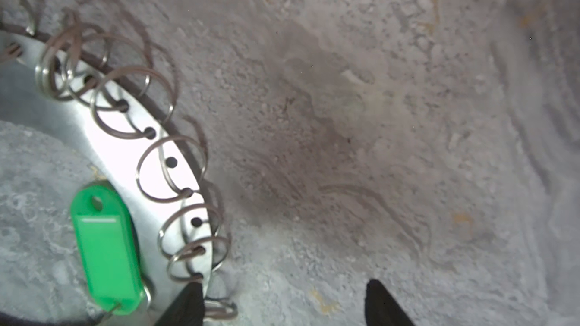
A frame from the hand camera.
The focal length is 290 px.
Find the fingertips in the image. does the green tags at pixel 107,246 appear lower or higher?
Higher

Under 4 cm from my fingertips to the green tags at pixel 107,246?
No

